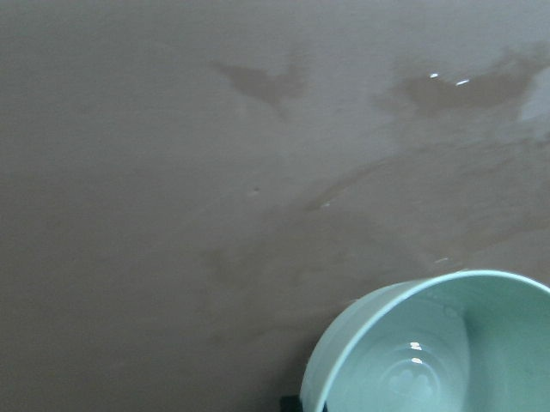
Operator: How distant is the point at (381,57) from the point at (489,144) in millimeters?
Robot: 66mm
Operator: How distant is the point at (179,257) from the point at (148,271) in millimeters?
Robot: 14mm
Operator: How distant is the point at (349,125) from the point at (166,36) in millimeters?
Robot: 88mm
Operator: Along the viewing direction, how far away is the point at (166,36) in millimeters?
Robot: 171mm
